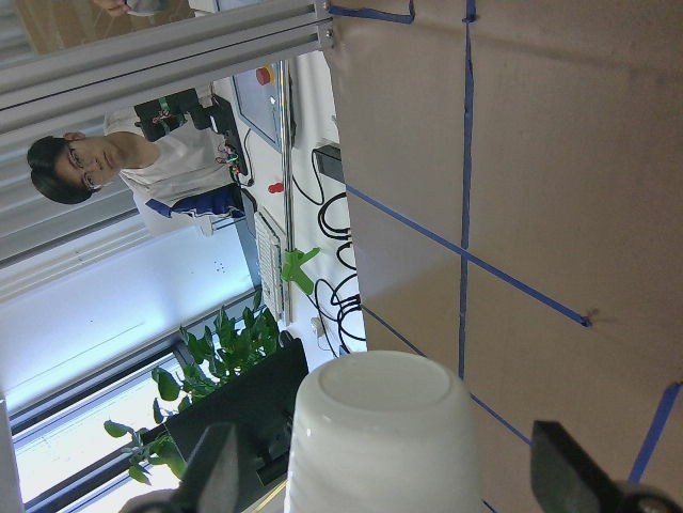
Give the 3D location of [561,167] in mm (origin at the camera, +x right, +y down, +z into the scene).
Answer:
(184, -75, 419)

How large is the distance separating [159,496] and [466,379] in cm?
62.8

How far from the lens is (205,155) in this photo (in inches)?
61.85

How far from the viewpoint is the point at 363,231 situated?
29.89 inches

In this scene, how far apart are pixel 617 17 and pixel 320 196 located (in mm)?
694

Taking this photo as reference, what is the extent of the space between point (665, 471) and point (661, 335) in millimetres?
161

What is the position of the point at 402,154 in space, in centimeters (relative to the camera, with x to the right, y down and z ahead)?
(7.1, -12.2, 59.4)

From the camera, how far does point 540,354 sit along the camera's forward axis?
21.54 inches

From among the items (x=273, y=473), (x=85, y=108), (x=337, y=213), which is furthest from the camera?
(x=273, y=473)

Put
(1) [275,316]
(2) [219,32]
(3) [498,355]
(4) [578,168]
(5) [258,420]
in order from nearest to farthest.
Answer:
(4) [578,168] → (2) [219,32] → (3) [498,355] → (5) [258,420] → (1) [275,316]

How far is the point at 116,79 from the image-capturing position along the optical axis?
47.3 centimetres

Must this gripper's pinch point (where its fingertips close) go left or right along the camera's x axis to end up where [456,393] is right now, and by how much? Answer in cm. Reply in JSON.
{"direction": "right", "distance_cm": 2.3}

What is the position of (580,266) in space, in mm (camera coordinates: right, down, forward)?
(214, 9, 450)

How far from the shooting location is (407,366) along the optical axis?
0.560ft

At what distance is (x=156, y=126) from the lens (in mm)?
1220

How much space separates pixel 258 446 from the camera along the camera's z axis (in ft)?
3.70

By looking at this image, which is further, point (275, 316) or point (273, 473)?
point (275, 316)

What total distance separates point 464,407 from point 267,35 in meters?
0.50

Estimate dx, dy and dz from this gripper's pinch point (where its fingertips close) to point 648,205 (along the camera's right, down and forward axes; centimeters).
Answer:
(21.7, -9.6, 21.2)

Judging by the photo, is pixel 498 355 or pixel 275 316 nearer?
pixel 498 355

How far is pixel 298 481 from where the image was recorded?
0.509ft

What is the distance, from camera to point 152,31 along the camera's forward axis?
1.566ft

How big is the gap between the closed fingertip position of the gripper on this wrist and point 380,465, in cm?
2.0

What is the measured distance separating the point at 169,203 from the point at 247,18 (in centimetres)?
113.4

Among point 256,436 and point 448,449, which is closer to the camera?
point 448,449

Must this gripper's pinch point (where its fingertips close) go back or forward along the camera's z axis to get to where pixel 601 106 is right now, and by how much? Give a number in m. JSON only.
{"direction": "forward", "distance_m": 0.208}

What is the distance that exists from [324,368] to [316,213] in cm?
88.6
